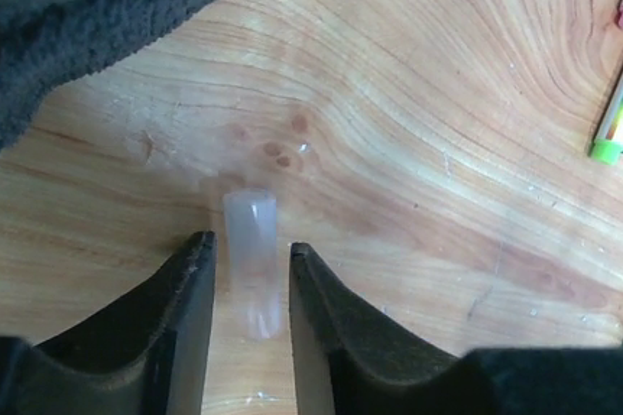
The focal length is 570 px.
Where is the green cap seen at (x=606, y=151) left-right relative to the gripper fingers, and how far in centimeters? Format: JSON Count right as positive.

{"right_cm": 13.6}

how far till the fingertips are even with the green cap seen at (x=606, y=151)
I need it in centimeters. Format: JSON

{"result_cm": 6.9}

